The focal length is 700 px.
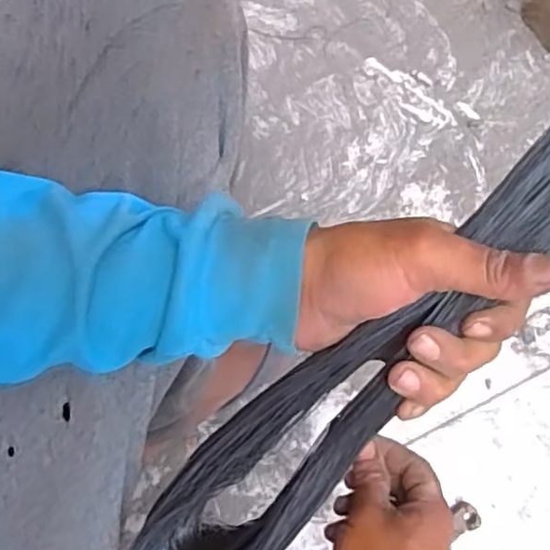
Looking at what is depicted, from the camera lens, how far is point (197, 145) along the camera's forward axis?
38.0cm

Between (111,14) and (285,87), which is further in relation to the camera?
(285,87)

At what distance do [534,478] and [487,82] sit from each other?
0.43 meters

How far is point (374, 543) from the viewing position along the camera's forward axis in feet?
1.27

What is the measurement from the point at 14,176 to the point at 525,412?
0.53 metres

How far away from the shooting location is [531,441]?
0.68 meters

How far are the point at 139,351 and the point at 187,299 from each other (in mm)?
45

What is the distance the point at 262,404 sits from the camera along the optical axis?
353 millimetres

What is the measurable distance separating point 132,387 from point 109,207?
0.351ft

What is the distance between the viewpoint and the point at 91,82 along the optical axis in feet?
1.13

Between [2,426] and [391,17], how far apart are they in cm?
61.9

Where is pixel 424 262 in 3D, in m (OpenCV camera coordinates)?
(0.064, -0.005, 0.294)

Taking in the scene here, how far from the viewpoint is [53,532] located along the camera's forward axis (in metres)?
0.37

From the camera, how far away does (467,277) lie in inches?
11.42

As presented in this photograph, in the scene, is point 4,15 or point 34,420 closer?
point 4,15

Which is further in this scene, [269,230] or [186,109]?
[186,109]

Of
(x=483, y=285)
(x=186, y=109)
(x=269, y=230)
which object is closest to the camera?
(x=483, y=285)

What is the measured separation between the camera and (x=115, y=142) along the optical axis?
0.36m

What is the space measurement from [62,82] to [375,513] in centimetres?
28.5

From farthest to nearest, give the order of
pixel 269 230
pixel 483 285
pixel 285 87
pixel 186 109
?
pixel 285 87 → pixel 186 109 → pixel 269 230 → pixel 483 285

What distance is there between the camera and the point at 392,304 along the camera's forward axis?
0.31 m

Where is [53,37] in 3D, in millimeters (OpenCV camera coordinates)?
(-102, -111, 341)

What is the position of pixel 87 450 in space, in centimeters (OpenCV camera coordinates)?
(-9.8, 9.3, 38.0)
